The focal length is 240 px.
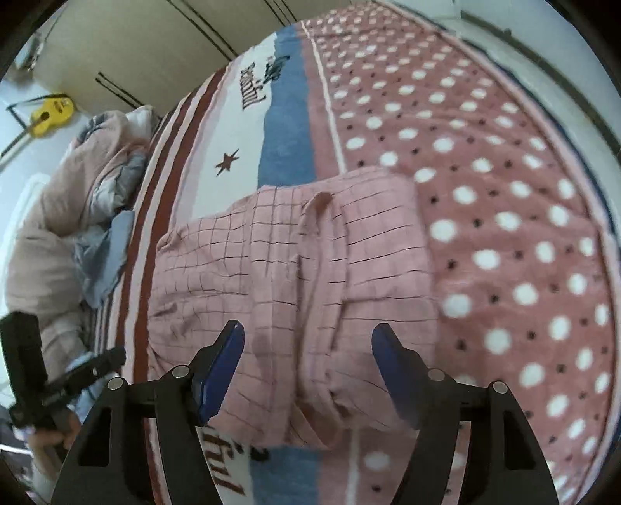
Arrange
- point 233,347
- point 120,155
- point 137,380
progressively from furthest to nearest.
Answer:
1. point 120,155
2. point 137,380
3. point 233,347

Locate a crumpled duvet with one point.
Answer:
[58,217]

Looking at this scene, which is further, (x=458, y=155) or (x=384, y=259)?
(x=458, y=155)

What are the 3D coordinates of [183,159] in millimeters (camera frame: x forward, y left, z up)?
(449, 274, 235)

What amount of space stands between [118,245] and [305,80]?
1.860ft

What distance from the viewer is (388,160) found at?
0.695 ft

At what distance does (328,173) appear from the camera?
23.8 cm

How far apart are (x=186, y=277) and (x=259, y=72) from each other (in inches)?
20.87

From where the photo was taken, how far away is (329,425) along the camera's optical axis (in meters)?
0.143

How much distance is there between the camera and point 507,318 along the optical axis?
12.2 cm

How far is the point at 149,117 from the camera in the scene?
2.247 ft

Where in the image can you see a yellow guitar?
[48, 115]

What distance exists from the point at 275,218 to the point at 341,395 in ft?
0.439

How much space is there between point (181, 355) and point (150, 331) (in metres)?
0.063

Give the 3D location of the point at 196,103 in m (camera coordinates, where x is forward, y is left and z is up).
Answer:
(0.578, 0.347, 0.514)

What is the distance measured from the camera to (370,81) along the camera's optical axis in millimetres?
259

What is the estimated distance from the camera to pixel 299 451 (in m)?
0.164

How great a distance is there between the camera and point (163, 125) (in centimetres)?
70.9

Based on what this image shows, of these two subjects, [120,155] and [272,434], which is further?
[120,155]
